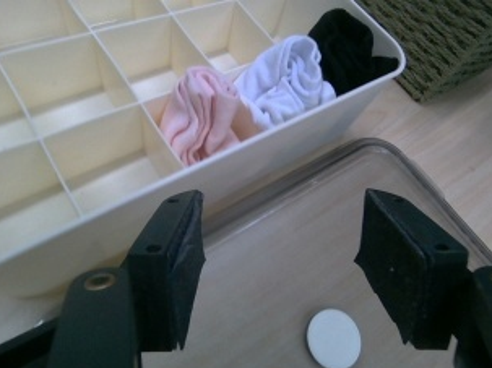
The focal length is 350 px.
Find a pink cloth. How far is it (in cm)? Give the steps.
Pixel: (203, 104)
Endpoints: (162, 129), (238, 94)
Span in pixels = √((238 − 162)² + (129 − 94)²) = 84 px
True span ≈ 5.0 cm
Distance = focal length × true span ÷ span in pixels = 350 × 5.0 ÷ 84 = 20.8 cm
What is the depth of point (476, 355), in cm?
6.3
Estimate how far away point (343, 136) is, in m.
0.30
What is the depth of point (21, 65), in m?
0.21
